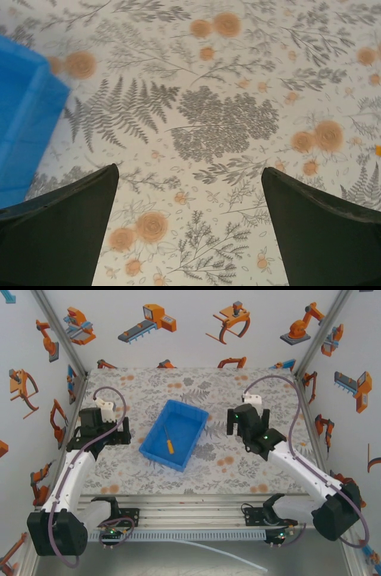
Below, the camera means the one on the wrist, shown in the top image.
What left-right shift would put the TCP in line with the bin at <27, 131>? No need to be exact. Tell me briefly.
About 17 cm left.
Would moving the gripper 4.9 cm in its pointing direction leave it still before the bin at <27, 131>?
yes
